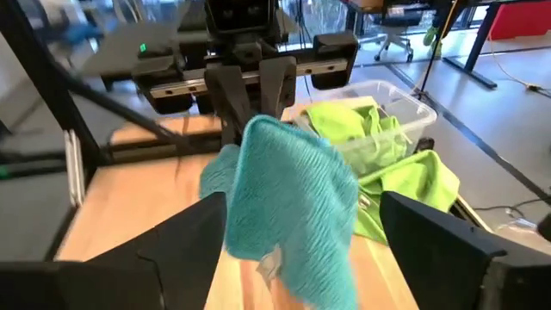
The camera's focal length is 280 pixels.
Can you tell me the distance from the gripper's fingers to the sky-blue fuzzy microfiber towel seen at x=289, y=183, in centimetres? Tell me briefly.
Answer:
About 5.4cm from the sky-blue fuzzy microfiber towel.
